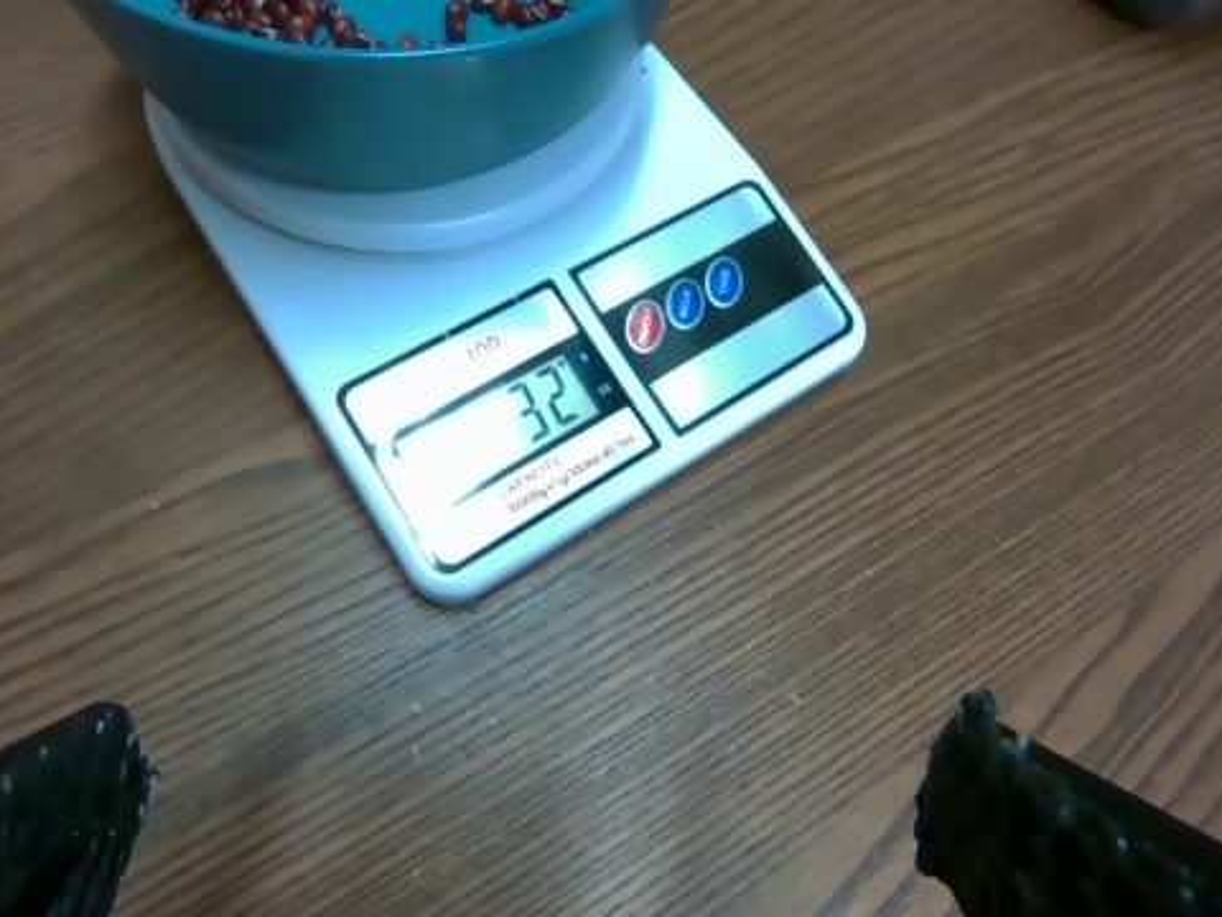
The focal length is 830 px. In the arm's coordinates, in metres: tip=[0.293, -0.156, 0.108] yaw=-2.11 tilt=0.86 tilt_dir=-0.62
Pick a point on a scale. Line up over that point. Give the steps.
Scale: pixel (538, 322)
Spot straight below the gripper: (502, 780)
Error right in the picture ~ 0.006 m
Error up in the picture ~ 0.115 m
Picture right, in the arm's axes = (cos(yaw), sin(yaw)) = (cos(-2.11), sin(-2.11)) = (-0.513, -0.858)
Picture up, in the arm's axes = (-sin(yaw), cos(yaw)) = (0.858, -0.513)
Move = error right * picture right + error up * picture up = 0.006 * (-0.513, -0.858) + 0.115 * (0.858, -0.513) = (0.096, -0.064) m
New position = tip + move = (0.293, -0.156) + (0.096, -0.064) = (0.389, -0.220) m
Distance to move = sqrt(0.096**2 + (-0.064)**2) = 0.115 m
Lined up to begin with (within 0.02 m)? 0.115 >= 0.02, so no
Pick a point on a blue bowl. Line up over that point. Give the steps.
Blue bowl: pixel (347, 118)
Spot straight below the gripper: (502, 780)
Error right in the picture ~ -0.038 m
Error up in the picture ~ 0.120 m
Picture right, in the arm's axes = (cos(yaw), sin(yaw)) = (cos(-2.11), sin(-2.11)) = (-0.513, -0.858)
Picture up, in the arm's axes = (-sin(yaw), cos(yaw)) = (0.858, -0.513)
Move = error right * picture right + error up * picture up = -0.038 * (-0.513, -0.858) + 0.120 * (0.858, -0.513) = (0.122, -0.029) m
New position = tip + move = (0.293, -0.156) + (0.122, -0.029) = (0.415, -0.185) m
Distance to move = sqrt(0.122**2 + (-0.029)**2) = 0.125 m
Lined up to begin with (within 0.02 m)? 0.125 >= 0.02, so no
